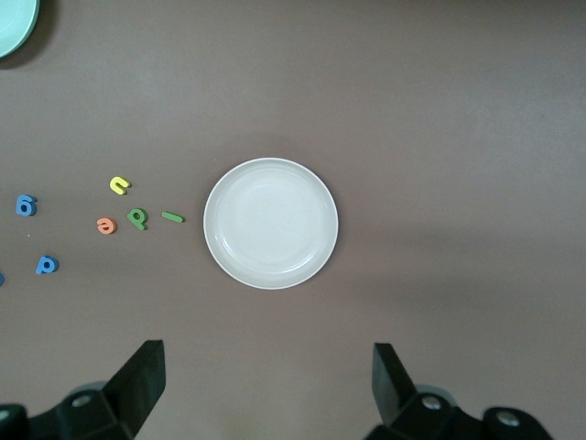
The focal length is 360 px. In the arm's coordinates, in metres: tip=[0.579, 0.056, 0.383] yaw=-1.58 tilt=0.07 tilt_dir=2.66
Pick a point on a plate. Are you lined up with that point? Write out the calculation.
Plate: at (271, 214)
Spot straight below the gripper: (293, 215)
Gap right in the picture ≈ -0.034 m
Gap up in the picture ≈ 0.002 m
Picture right, in the arm's axes = (cos(yaw), sin(yaw)) = (cos(-1.58), sin(-1.58)) = (-0.009, -1.000)
Picture up, in the arm's axes = (-sin(yaw), cos(yaw)) = (1.000, -0.009)
Move = gap right * picture right + gap up * picture up = -0.034 * (-0.009, -1.000) + 0.002 * (1.000, -0.009) = (0.002, 0.034) m
New position = tip + move = (0.579, 0.056) + (0.002, 0.034) = (0.581, 0.090) m
Distance to move = sqrt(0.002^2 + 0.034^2) = 0.034 m
Lined up (within 0.02 m)? 0.034 >= 0.02, so no
